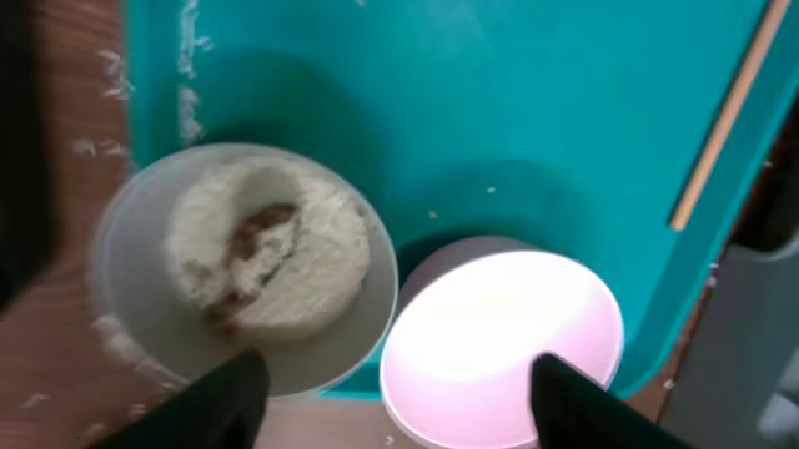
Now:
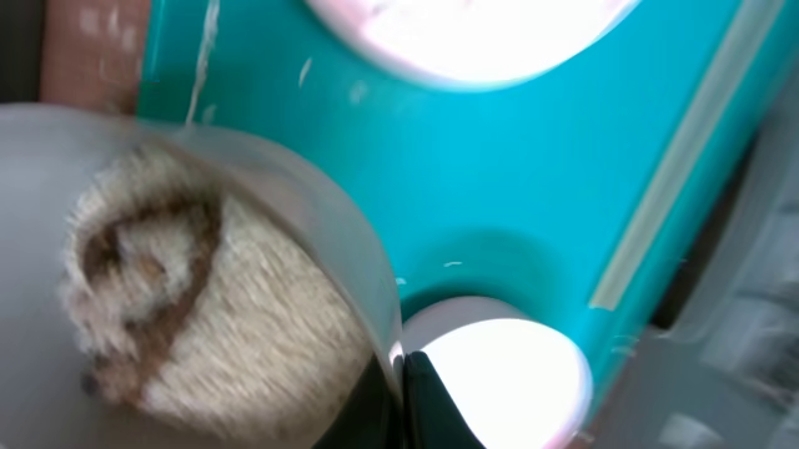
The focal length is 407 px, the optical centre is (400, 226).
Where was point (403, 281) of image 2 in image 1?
[437, 213]
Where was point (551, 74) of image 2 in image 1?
out of view
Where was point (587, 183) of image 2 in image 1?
[642, 78]
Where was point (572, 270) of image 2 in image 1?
[633, 186]
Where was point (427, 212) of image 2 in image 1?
[454, 131]
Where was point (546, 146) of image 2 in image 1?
[586, 37]
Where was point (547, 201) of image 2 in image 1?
[594, 105]
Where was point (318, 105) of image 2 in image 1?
[318, 20]
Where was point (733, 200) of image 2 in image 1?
out of view
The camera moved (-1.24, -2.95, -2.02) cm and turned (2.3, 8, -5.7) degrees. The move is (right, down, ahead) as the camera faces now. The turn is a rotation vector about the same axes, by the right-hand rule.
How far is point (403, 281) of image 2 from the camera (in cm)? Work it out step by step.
In image 1: (437, 213)
Lens distortion: small
Corrected for the turn = (437, 213) rotated by (-2.3, -8, 5.7) degrees = (380, 230)
Shift in y = 230 - 281 = -51 px
Pixels from centre = 230 - 226 = 4 px
Depth = (focal length * move down - pixels from centre * move ahead) / shift = (407 * (-2.95) - 4 * (-2.02)) / (-51) = (-1200.65 - (-8.08)) / (-51) = -1192.57 / (-51) = 23.4 cm
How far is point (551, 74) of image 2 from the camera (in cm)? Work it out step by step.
In image 1: out of view, so can't triangulate
Estimated depth ~ 21.1 cm
